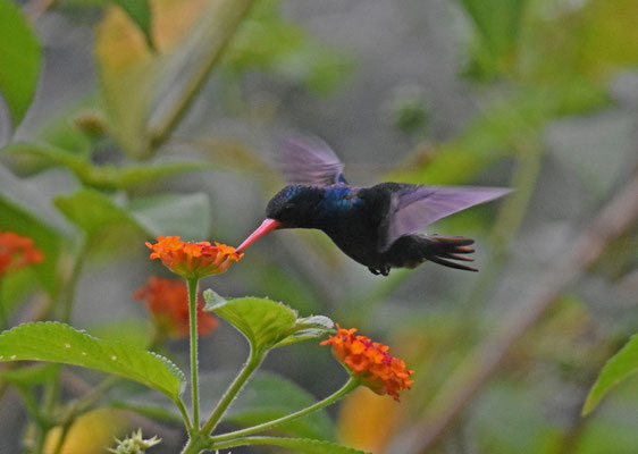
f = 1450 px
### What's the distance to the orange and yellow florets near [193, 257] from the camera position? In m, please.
0.511

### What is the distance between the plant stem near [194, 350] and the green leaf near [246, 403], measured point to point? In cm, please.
11.3

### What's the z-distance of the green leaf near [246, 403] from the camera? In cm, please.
60.6

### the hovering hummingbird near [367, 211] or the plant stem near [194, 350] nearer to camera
plant stem

